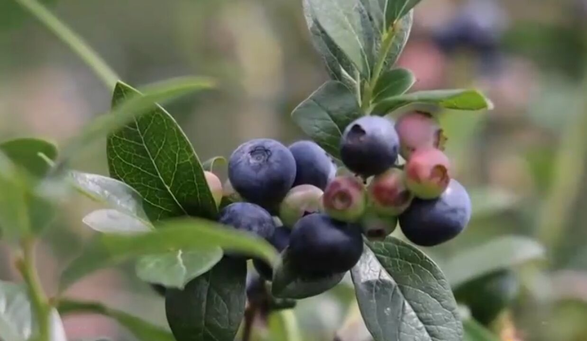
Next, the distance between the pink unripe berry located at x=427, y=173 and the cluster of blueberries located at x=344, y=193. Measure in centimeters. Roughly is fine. 2 centimetres
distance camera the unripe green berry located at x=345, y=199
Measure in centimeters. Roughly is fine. 33 centimetres
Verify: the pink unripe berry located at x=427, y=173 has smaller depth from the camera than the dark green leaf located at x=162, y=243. no
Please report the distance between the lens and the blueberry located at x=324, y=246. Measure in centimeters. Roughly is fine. 33 centimetres
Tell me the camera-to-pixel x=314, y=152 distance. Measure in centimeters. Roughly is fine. 36 centimetres
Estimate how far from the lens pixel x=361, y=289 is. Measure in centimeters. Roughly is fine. 34 centimetres
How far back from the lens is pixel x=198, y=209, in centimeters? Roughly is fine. 35 centimetres
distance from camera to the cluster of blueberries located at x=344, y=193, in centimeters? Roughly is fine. 33 centimetres
